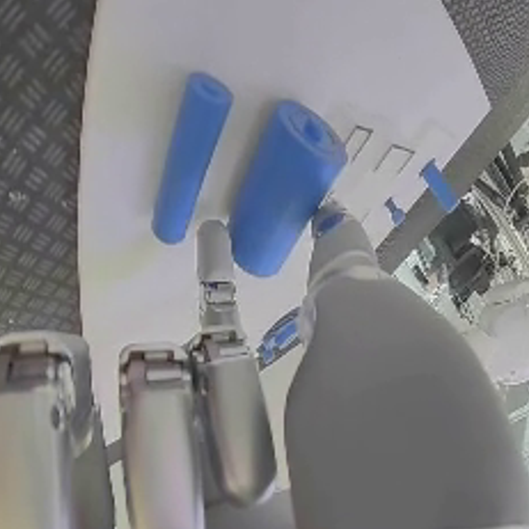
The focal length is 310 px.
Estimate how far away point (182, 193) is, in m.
0.10
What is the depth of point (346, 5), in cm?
9.2
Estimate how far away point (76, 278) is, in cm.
11.4
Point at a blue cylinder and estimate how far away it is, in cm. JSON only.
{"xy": [204, 104], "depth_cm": 7.8}
